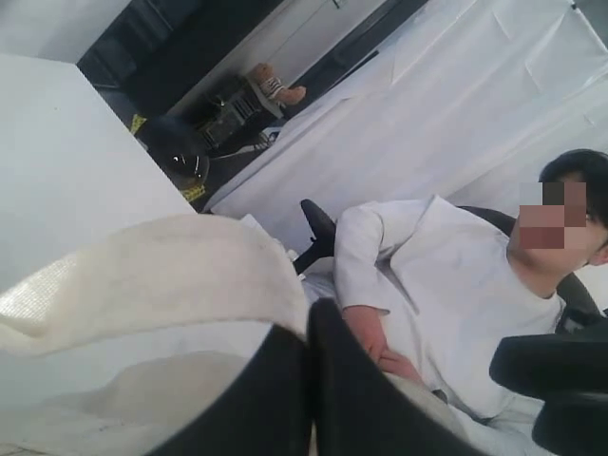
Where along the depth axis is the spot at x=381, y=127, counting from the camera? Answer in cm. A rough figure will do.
177 centimetres

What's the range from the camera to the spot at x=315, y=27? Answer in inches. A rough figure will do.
92 inches

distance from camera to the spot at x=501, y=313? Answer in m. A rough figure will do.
0.87 metres

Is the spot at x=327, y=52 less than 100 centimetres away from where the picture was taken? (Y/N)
N

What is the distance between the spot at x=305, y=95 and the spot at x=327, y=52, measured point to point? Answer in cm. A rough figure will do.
50 centimetres

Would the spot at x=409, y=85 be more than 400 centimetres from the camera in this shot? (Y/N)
N

